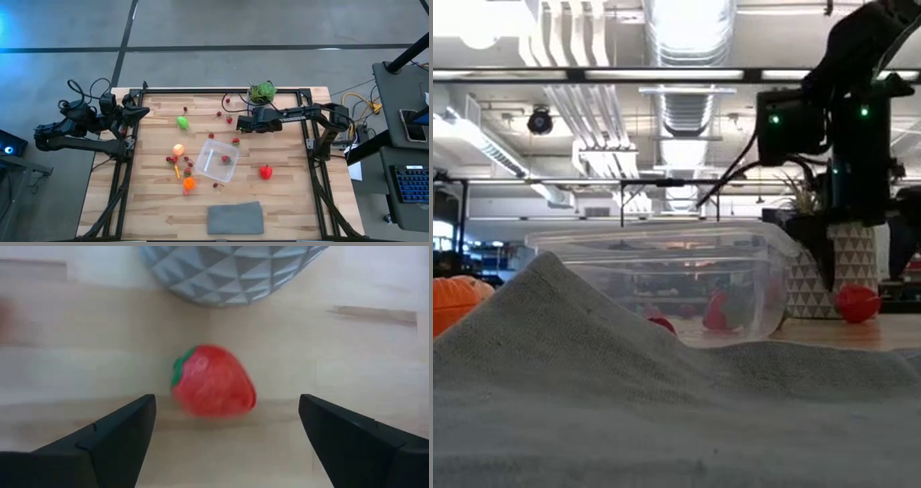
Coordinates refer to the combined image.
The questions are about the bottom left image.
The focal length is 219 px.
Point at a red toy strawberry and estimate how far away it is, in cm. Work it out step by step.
Position in the image: (214, 388)
Opposite edges: (171, 381), (250, 381)
Apparent size = 250 - 171 = 79 px
True size ≈ 4.4 cm
Distance = focal length * true size / apparent size = 219 * 4.4 / 79 = 12.2 cm
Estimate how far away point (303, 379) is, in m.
0.165
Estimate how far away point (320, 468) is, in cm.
16.2
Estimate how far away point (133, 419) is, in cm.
7.9
